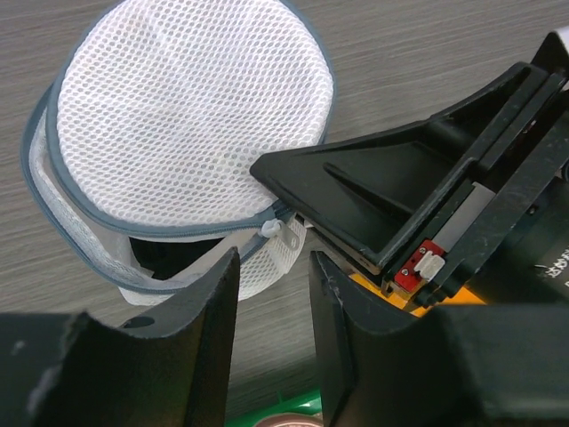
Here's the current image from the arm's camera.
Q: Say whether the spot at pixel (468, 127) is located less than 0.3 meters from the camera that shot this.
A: Yep
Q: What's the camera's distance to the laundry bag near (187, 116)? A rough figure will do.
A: 0.17 meters from the camera.
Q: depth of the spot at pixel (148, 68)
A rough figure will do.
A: It's 0.18 meters away.
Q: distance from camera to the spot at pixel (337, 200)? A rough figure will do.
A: Estimated at 0.14 meters.
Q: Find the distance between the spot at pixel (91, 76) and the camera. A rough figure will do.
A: 0.17 meters or so.
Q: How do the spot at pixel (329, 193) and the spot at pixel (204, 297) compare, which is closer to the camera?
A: The spot at pixel (204, 297) sits closer.
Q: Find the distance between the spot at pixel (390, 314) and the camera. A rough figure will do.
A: 0.08 meters.
